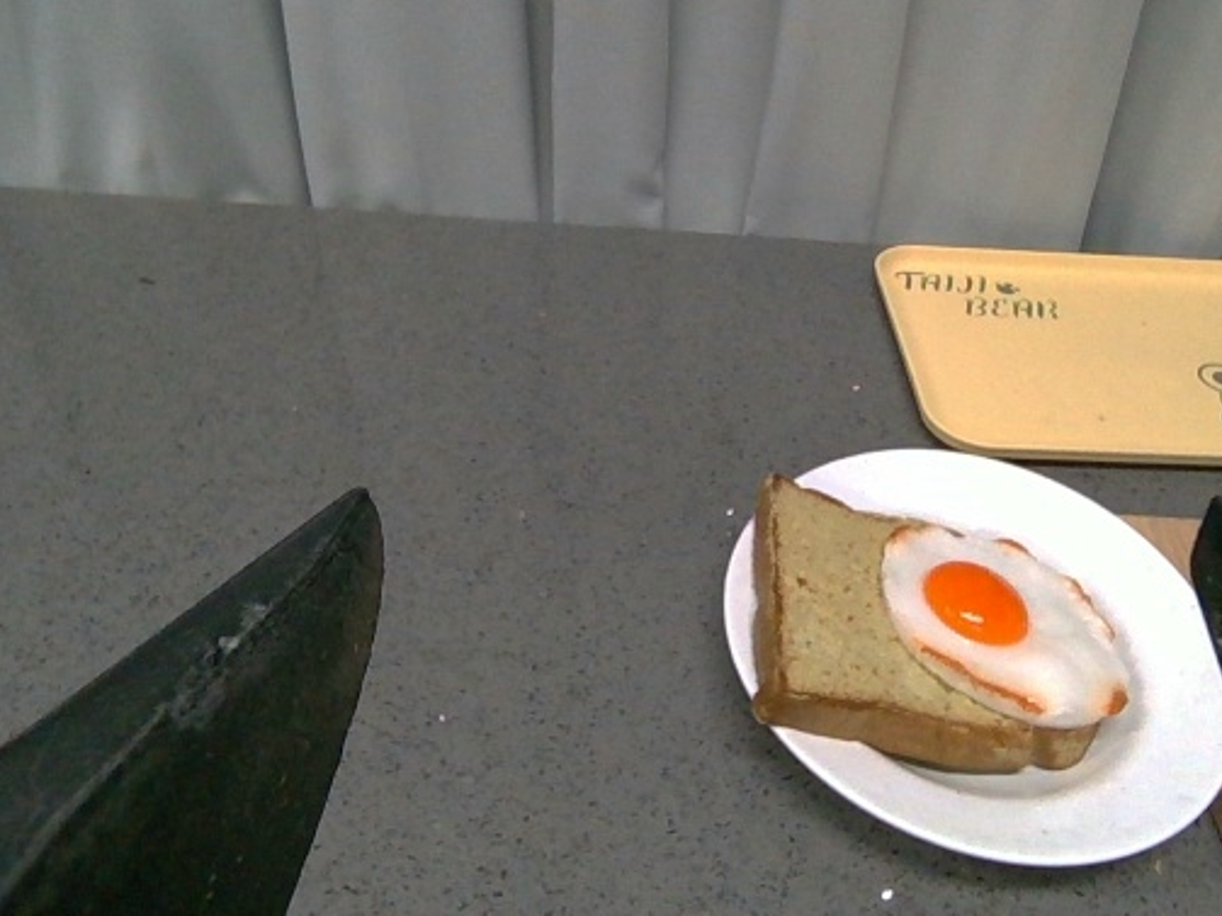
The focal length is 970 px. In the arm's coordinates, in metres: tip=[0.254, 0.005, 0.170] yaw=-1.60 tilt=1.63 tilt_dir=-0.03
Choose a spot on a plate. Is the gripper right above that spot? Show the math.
Plate: at (1009, 824)
Where the gripper would land: below the image
Error right in the image ≈ 0.107 m
Error up in the image ≈ 0.139 m
Image right, in the arm's axes = (cos(yaw), sin(yaw)) = (cos(-1.60), sin(-1.60)) = (-0.029, -1.000)
Image up, in the arm's axes = (-sin(yaw), cos(yaw)) = (1.000, -0.029)
Move = error right × image right + error up × image up = 0.107 × (-0.029, -1.000) + 0.139 × (1.000, -0.029) = (0.136, -0.111) m
Target = tip + move = (0.254, 0.005) + (0.136, -0.111) = (0.390, -0.106) m
Distance to move = √(0.136² + (-0.111)²) = 0.176 m
Lined up (within 0.02 m)? 0.176 ≥ 0.02, so no
